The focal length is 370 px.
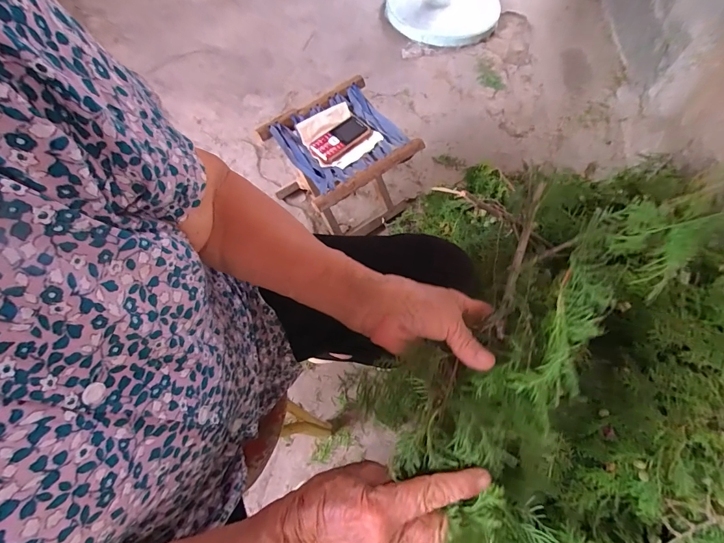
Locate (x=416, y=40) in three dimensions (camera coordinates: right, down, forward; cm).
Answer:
(17.4, -73.2, 116.3)

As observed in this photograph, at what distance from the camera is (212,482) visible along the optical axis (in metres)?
0.349

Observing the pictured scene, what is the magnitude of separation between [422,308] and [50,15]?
282mm

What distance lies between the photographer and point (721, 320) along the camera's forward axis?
51.3 centimetres

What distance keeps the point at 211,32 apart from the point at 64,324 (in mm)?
1298

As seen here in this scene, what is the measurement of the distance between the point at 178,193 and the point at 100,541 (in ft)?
0.729

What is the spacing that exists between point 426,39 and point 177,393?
1246 millimetres

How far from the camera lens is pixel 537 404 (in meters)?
0.295

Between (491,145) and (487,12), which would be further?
(487,12)

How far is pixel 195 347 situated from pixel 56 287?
0.108 metres

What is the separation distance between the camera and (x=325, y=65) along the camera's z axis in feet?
3.626

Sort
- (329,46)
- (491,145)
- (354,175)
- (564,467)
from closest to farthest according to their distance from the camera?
1. (564,467)
2. (354,175)
3. (491,145)
4. (329,46)

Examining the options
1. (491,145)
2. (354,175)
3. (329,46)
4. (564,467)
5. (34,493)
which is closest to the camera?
(34,493)

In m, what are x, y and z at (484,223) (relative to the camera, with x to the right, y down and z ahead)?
(0.249, -0.099, 0.748)

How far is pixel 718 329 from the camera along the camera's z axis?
509 millimetres

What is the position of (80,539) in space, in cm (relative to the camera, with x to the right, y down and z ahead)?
(-15.9, 15.2, 20.8)

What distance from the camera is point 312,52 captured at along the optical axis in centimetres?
113.1

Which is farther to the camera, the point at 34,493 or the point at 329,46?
the point at 329,46

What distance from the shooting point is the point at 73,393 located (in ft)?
0.685

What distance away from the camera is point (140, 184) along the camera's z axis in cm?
22.9

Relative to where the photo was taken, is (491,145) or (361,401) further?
(491,145)

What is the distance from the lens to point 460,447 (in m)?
0.270

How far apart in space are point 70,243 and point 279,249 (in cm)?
14.0
